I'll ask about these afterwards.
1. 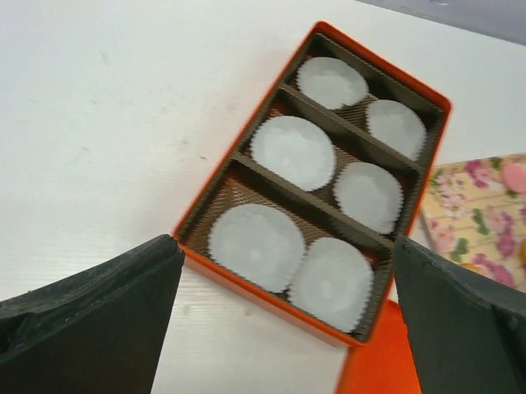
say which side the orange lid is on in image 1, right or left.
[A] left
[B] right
B
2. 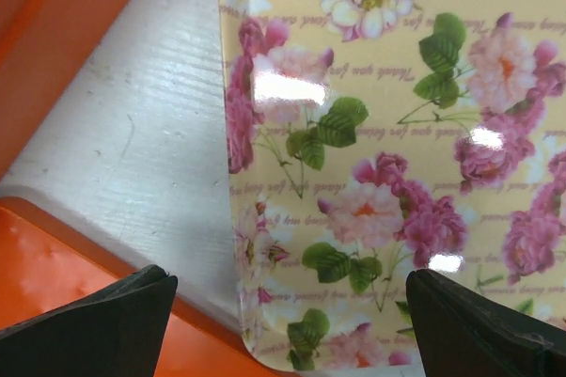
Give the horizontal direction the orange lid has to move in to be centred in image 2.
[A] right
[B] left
A
